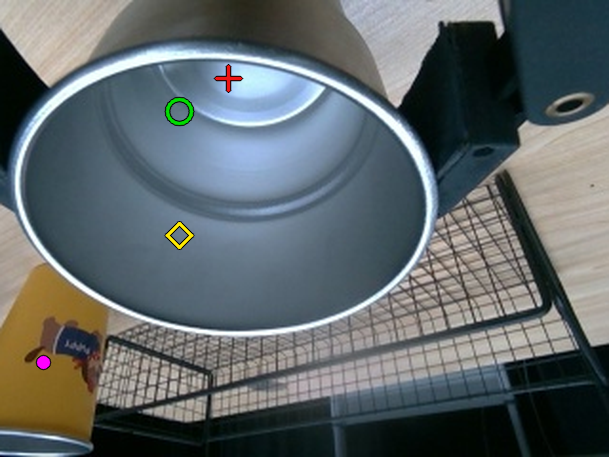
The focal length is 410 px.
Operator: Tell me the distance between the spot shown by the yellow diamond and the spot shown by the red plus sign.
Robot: Roughly 4.9 cm
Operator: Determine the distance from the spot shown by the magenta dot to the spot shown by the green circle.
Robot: Roughly 20.3 cm
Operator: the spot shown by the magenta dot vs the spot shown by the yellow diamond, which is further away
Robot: The spot shown by the magenta dot
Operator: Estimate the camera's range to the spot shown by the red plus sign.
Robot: Roughly 11.9 cm
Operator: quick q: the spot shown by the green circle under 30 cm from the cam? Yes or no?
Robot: Yes
